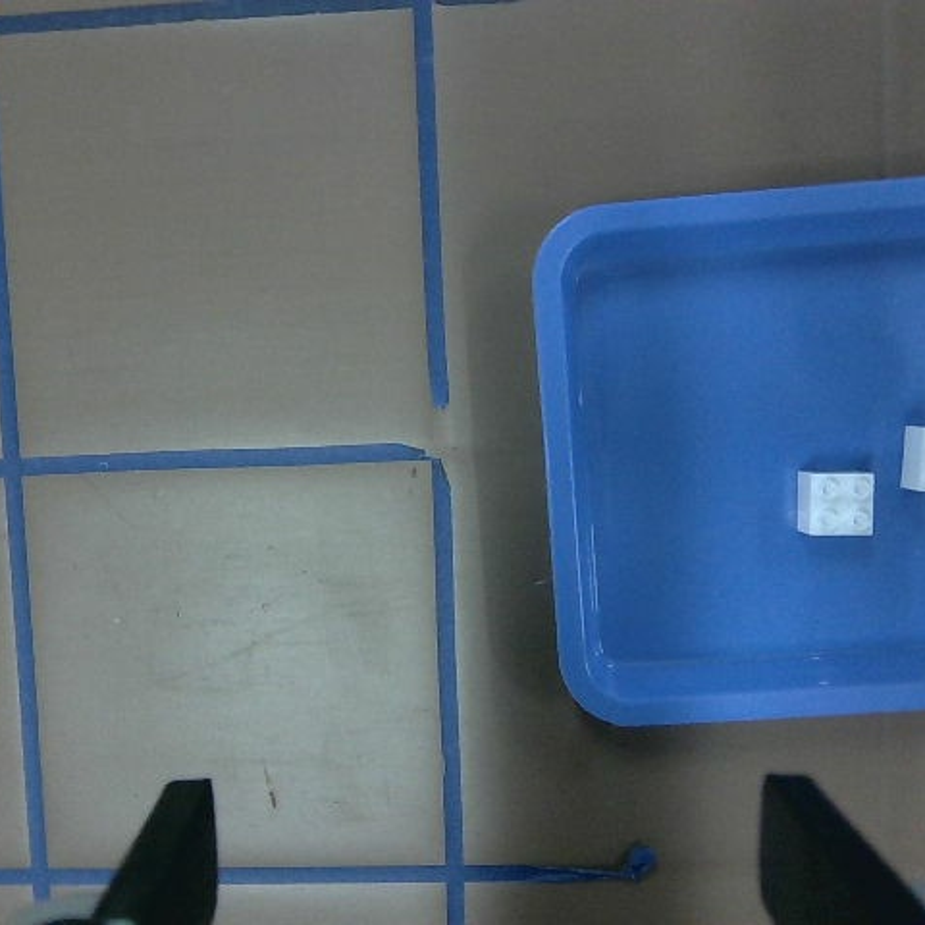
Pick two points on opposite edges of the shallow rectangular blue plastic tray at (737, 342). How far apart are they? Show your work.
Real span ≈ 26.3 cm
Edges: (781, 191), (815, 713)
Span in pixels = √((815 - 781)² + (713 - 191)²) = 523 px
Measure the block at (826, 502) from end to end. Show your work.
Real span ≈ 3.6 cm
Edges: (798, 502), (872, 502)
Span in pixels = 872 - 798 = 74 px
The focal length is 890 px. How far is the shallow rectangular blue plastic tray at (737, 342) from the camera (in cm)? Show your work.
Distance from the camera = focal length · real span / span in pixels = 890 · 26.3 / 523 = 44.8 cm
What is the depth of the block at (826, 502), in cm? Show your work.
Distance from the camera = focal length · real span / span in pixels = 890 · 3.6 / 74 = 43.3 cm
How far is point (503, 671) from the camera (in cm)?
49.6
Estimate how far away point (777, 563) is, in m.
0.482
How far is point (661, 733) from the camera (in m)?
0.494
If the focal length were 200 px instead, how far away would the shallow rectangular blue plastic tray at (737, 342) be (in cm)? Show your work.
Distance from the camera = focal length · real span / span in pixels = 200 · 26.3 / 523 = 10.1 cm
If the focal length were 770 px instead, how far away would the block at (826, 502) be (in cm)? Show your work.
Distance from the camera = focal length · real span / span in pixels = 770 · 3.6 / 74 = 37.5 cm
